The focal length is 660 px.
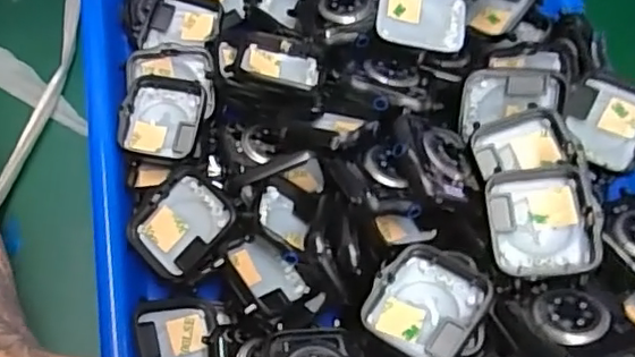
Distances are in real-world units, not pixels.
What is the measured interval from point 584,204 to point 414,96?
78mm

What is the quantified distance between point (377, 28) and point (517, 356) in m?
0.152

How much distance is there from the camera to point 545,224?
28.5 centimetres

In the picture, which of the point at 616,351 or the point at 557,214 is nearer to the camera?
the point at 616,351

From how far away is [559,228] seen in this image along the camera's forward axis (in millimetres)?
284

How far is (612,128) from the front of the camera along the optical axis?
1.091ft

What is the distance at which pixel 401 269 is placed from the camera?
27.4 centimetres

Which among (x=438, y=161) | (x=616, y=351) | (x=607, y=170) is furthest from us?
(x=607, y=170)

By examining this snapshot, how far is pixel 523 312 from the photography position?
27.2 centimetres

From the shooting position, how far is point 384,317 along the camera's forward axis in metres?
0.264

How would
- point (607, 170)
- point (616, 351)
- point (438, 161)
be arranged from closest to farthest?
point (616, 351), point (438, 161), point (607, 170)

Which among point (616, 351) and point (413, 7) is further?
point (413, 7)

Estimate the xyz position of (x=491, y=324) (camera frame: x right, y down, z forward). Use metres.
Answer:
(0.064, 0.056, 0.267)

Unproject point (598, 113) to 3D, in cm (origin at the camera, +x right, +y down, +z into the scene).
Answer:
(12.2, -2.8, 33.3)

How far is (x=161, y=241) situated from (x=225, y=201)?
3.5 centimetres

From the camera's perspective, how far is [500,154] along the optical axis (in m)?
0.307

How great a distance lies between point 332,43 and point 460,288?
0.420 ft

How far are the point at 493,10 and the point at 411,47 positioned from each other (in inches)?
2.27

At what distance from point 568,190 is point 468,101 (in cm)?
6.1

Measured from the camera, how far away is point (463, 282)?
0.269m

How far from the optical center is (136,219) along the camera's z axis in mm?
281

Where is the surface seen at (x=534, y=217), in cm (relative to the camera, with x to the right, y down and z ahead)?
(8.3, 1.6, 28.6)
